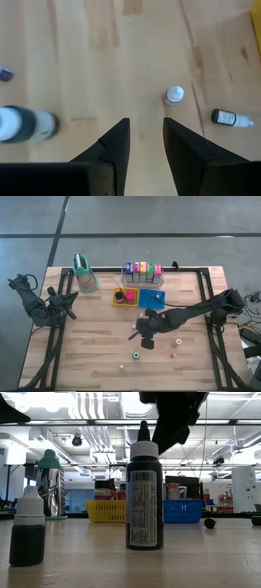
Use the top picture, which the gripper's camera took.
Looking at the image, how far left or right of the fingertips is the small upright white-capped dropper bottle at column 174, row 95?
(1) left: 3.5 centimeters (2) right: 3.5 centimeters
(2) right: 3.5 centimeters

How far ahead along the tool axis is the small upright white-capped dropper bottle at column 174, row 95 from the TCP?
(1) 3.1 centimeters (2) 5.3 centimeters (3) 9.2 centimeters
(3) 9.2 centimeters

